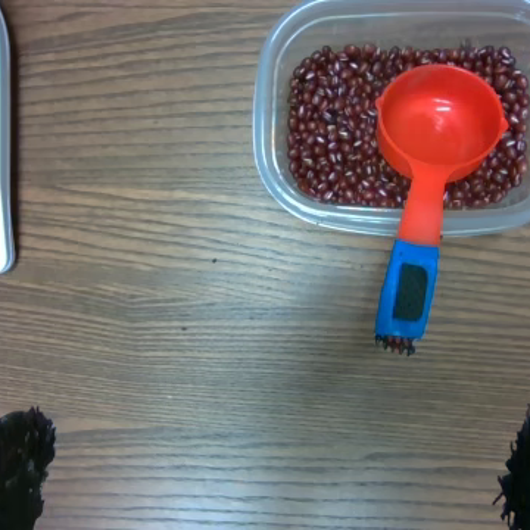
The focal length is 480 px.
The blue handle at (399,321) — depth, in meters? Maybe 0.218 meters.
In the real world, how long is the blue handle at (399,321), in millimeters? It's about 44 millimeters long.
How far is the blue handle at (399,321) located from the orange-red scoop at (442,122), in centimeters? roughly 12.4 centimeters
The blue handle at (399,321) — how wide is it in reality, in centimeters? Maybe 2.3 centimeters.
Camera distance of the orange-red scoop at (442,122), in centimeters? Close to 27.0 centimeters.
